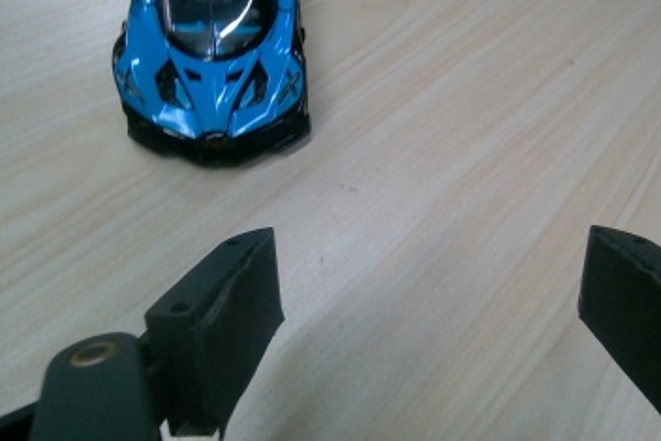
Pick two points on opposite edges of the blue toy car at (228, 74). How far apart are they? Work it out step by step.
Actual size ~ 6.8 cm
Opposite edges: (113, 74), (305, 74)
Size in the image = 305 - 113 = 192 px
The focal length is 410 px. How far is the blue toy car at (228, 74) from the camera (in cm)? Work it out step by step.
Distance from the camera = focal length * actual size / size in the image = 410 * 6.8 / 192 = 14.5 cm
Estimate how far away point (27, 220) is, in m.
0.14
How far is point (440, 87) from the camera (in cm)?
20.0
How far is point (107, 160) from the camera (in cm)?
15.3
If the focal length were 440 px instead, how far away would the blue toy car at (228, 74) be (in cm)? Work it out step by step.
Distance from the camera = focal length * actual size / size in the image = 440 * 6.8 / 192 = 15.6 cm
